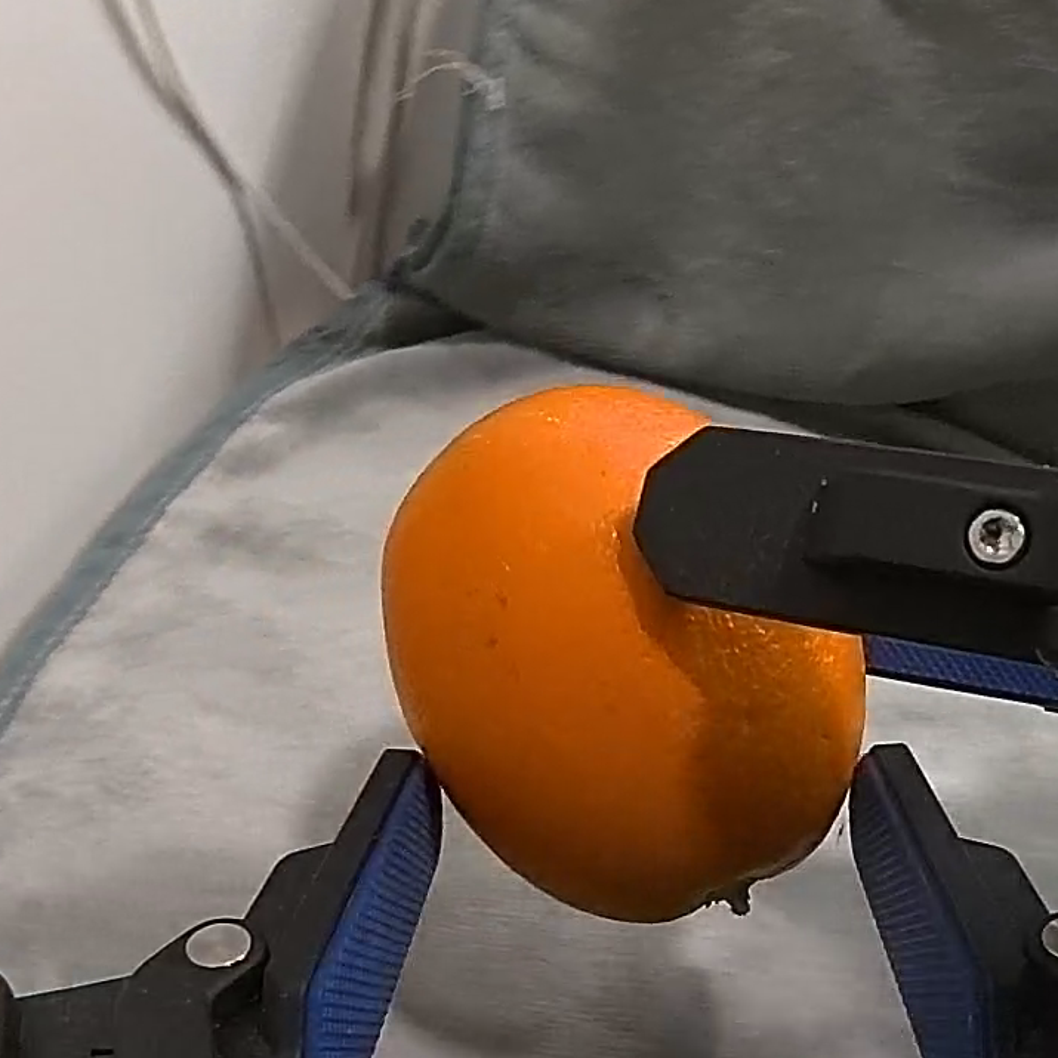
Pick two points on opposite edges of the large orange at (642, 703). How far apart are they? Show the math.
Physical size ≈ 6.7 cm
Endpoints: (457, 437), (762, 876)
Size in pixels = √((762 − 457)² + (876 − 437)²) = 535 px
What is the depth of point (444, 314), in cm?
30.3
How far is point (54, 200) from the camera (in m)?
0.16
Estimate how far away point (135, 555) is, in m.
0.21
